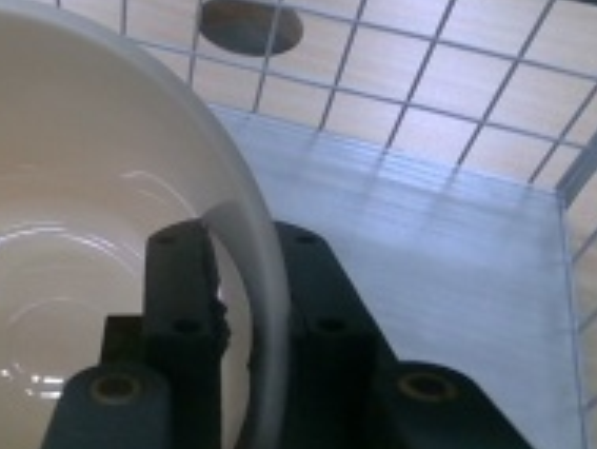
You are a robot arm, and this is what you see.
How far is the surface at x=304, y=339 from where the picture was taken?
About 7.9 centimetres.
Could you tell me how far apart the surface at x=304, y=339 and the surface at x=4, y=20 really are?
Best guess: 6.7 centimetres.
Tell me the distance from the viewpoint to the surface at x=4, y=20.
Maybe 10.0 centimetres.
i need the depth for the surface at x=42, y=238
About 15.9 centimetres from the camera.
